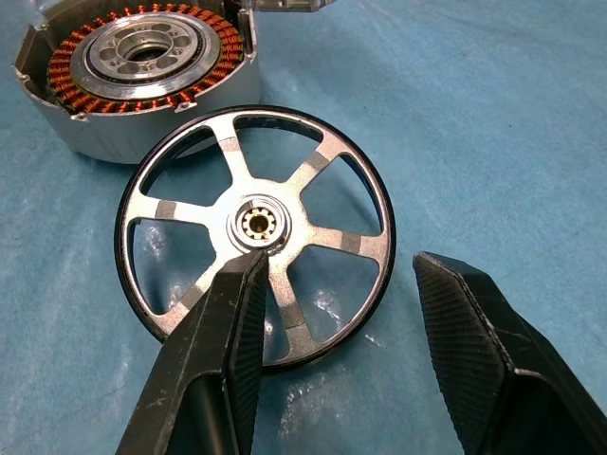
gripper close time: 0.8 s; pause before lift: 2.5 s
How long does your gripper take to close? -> My gripper takes 0.8 s to close.
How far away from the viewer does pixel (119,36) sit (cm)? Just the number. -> 15.5
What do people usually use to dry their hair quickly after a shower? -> A hair dryer
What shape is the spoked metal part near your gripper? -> Round, like a wheel
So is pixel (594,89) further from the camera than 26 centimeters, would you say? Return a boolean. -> False
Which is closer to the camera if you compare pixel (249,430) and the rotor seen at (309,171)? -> pixel (249,430)
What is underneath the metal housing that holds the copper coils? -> A blue surface
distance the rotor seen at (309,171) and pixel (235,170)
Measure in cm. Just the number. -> 2.3
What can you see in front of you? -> I can see a silver spoked wheel with a black rim, a metal housing with a ring of copper coils, a blue surface and my two black gripper fingers.
